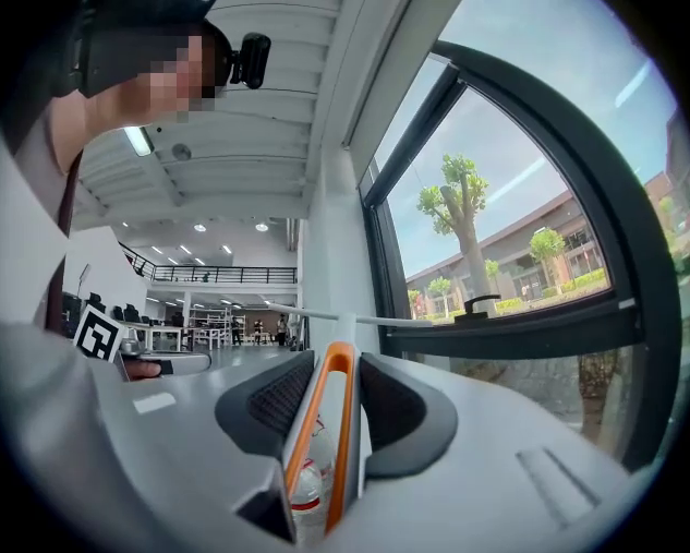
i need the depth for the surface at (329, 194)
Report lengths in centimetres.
About 103.3 centimetres.
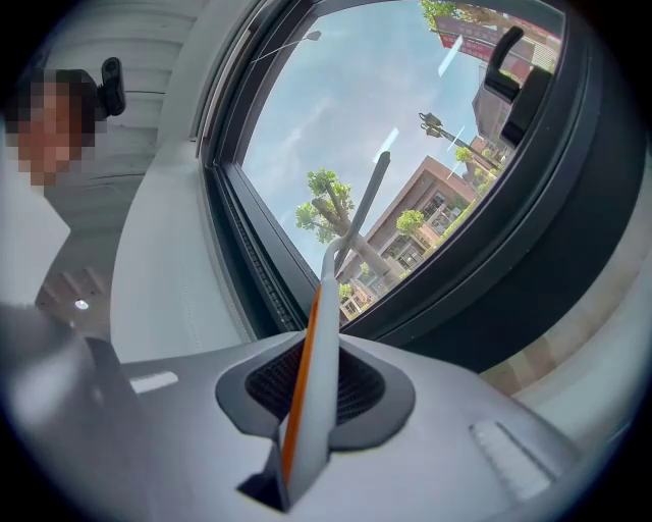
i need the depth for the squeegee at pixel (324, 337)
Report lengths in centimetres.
About 8.7 centimetres.
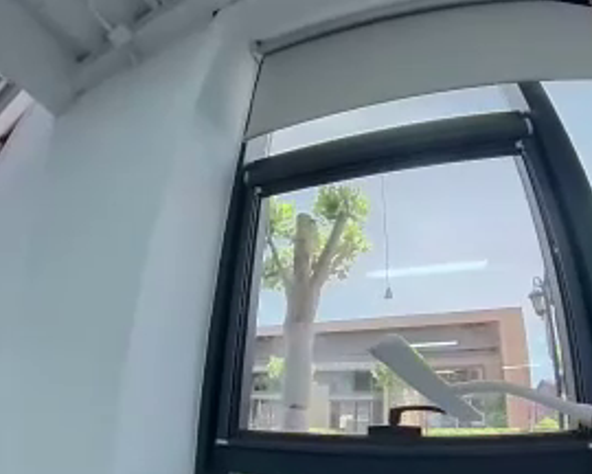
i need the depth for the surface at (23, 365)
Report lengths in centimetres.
About 78.2 centimetres.
